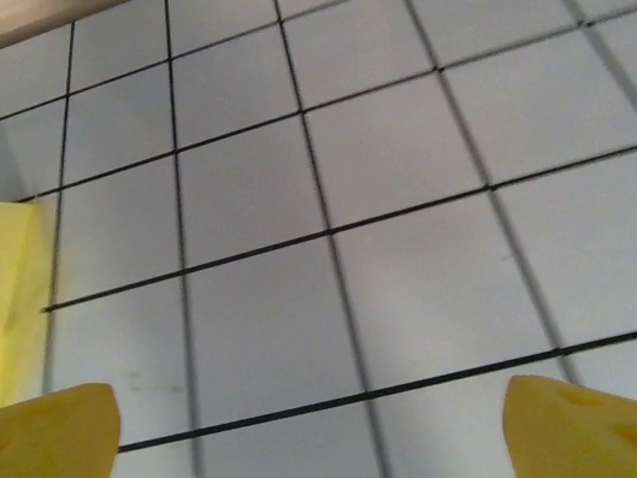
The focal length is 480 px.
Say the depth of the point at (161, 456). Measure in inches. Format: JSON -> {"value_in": 10.4}
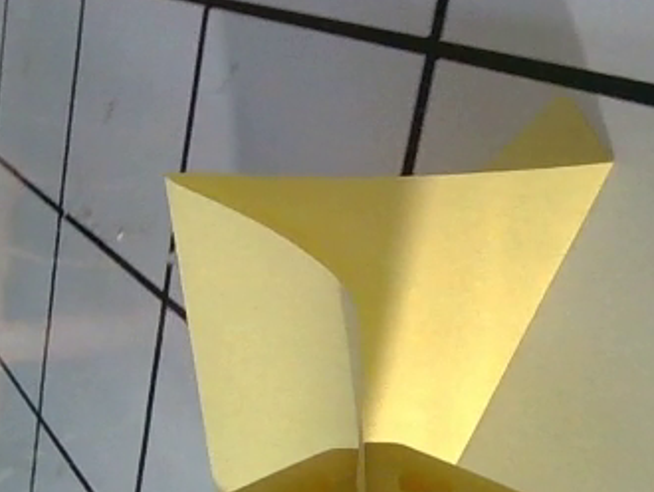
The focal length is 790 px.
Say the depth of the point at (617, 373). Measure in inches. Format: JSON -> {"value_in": 5.5}
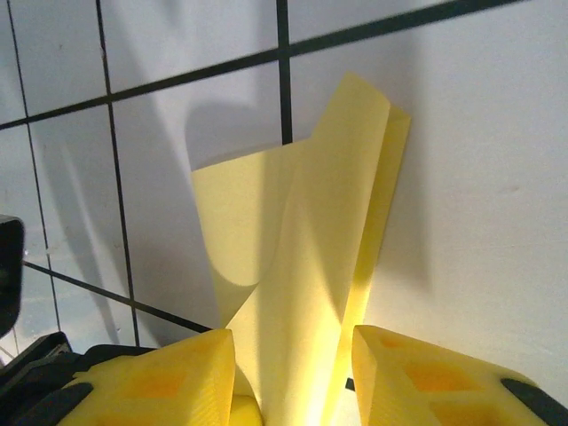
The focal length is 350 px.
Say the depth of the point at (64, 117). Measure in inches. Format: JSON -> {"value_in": 7.5}
